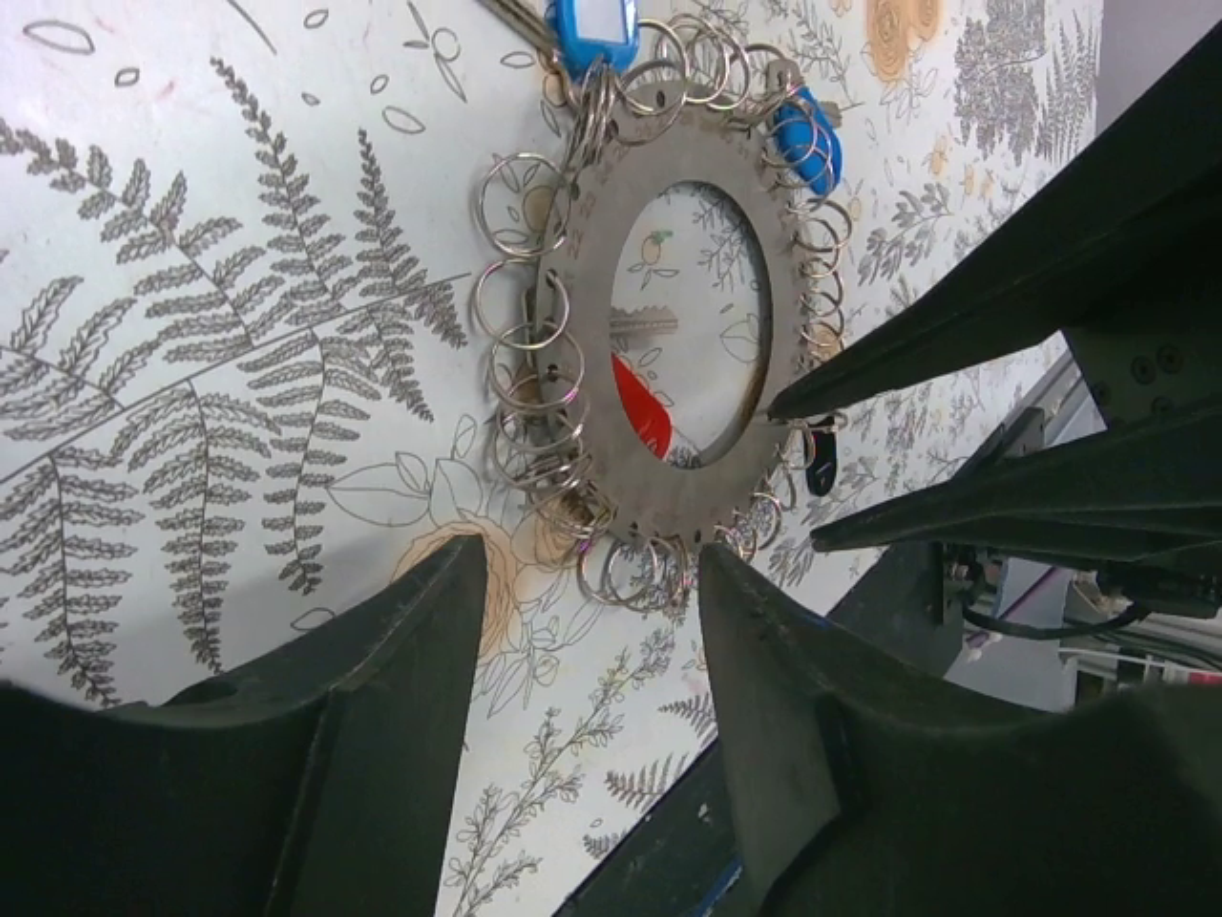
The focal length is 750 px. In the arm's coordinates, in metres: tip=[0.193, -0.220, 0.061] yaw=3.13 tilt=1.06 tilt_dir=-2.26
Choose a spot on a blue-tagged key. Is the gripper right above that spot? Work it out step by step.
Blue-tagged key: pixel (596, 29)
Going straight down, the gripper lands at: (451, 524)
Gap right in the picture ≈ 0.037 m
Gap up in the picture ≈ 0.119 m
Picture right, in the arm's axes = (cos(yaw), sin(yaw)) = (cos(3.13), sin(3.13)) = (-1.000, 0.012)
Picture up, in the arm's axes = (-sin(yaw), cos(yaw)) = (-0.012, -1.000)
Move = gap right × picture right + gap up × picture up = 0.037 × (-1.000, 0.012) + 0.119 × (-0.012, -1.000) = (-0.038, -0.119) m
New position = tip + move = (0.193, -0.220) + (-0.038, -0.119) = (0.155, -0.339) m
Distance to move = √((-0.038)² + (-0.119)²) = 0.125 m
Lined up (within 0.02 m)? 0.125 ≥ 0.02, so no
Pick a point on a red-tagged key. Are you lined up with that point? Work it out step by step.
Red-tagged key: pixel (646, 415)
Going straight down, the gripper lands at: (451, 524)
Gap right in the picture ≈ 0.065 m
Gap up in the picture ≈ 0.023 m
Picture right, in the arm's axes = (cos(yaw), sin(yaw)) = (cos(3.13), sin(3.13)) = (-1.000, 0.012)
Picture up, in the arm's axes = (-sin(yaw), cos(yaw)) = (-0.012, -1.000)
Move = gap right × picture right + gap up × picture up = 0.065 × (-1.000, 0.012) + 0.023 × (-0.012, -1.000) = (-0.065, -0.022) m
New position = tip + move = (0.193, -0.220) + (-0.065, -0.022) = (0.128, -0.242) m
Distance to move = √((-0.065)² + (-0.022)²) = 0.069 m
Lined up (within 0.02 m)? 0.069 ≥ 0.02, so no
